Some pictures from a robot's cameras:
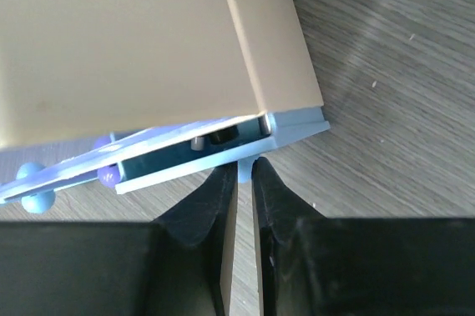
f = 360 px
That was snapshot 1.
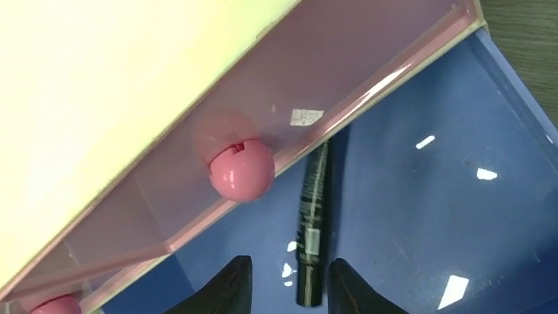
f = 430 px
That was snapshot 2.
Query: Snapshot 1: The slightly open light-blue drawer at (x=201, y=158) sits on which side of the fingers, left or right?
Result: left
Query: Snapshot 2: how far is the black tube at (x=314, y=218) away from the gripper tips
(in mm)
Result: 75 millimeters
